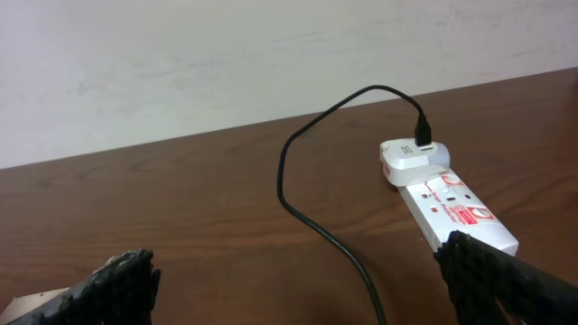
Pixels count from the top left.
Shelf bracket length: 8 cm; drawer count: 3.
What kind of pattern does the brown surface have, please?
A wood grain pattern
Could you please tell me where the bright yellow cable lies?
The cable is actually black, and it curves across the brown wooden surface.
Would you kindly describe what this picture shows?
A black cable runs across a brown wooden surface to a white device resting on a white box with red markings, with dark gripper fingers at the lower edges and a pale wall behind.
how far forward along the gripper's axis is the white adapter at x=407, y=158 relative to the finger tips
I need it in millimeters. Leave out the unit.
227
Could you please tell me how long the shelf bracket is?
8 cm
